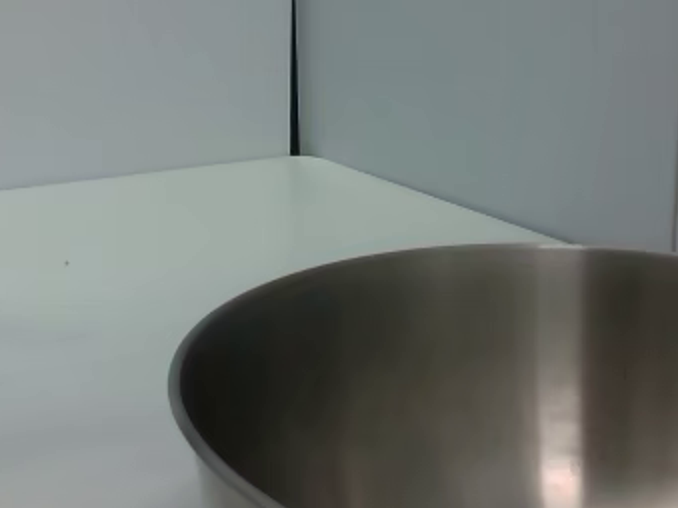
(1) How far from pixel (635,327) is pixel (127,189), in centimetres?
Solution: 54.8 centimetres.
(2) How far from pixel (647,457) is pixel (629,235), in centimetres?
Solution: 32.5 centimetres.
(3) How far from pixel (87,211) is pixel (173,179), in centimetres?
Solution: 11.2 centimetres.
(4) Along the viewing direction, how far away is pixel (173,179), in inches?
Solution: 36.2 inches.
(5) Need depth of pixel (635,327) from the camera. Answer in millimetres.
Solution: 400 millimetres.
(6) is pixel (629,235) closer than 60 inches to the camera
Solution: Yes.
